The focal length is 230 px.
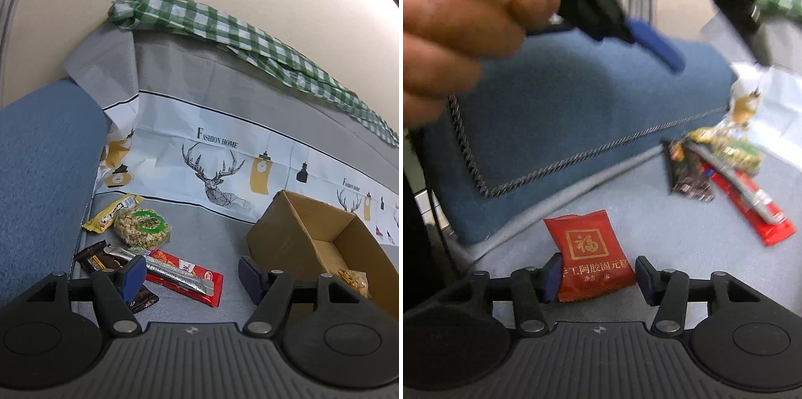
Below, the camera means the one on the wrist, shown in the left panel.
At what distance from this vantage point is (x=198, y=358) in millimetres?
48

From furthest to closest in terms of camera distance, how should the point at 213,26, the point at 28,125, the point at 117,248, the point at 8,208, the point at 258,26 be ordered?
the point at 258,26
the point at 213,26
the point at 117,248
the point at 28,125
the point at 8,208

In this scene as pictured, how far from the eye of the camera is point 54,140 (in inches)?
8.55

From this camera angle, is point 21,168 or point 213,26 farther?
point 213,26

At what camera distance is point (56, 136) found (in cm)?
22.4

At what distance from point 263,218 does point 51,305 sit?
403 mm

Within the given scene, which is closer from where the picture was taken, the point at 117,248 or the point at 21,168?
the point at 21,168

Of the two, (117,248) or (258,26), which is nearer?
(117,248)

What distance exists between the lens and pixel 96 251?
286 mm

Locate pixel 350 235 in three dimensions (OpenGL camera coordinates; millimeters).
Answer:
(388, -90, -490)

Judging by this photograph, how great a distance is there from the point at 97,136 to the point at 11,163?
0.201 meters

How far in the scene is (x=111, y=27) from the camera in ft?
1.221

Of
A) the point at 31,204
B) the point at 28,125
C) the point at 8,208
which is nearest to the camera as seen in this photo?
the point at 8,208

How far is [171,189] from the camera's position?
1.595 ft

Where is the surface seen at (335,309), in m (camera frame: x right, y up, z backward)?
(0.046, -0.037, -0.061)

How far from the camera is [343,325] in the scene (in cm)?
5.3

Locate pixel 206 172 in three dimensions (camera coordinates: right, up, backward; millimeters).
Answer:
(18, 72, -596)

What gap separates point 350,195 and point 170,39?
0.841 metres

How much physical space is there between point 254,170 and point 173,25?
0.445 metres

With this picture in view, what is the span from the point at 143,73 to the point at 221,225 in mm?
381

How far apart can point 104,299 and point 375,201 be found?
117.4 centimetres

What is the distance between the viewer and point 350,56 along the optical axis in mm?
667

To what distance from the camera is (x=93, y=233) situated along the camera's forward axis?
32.7 cm
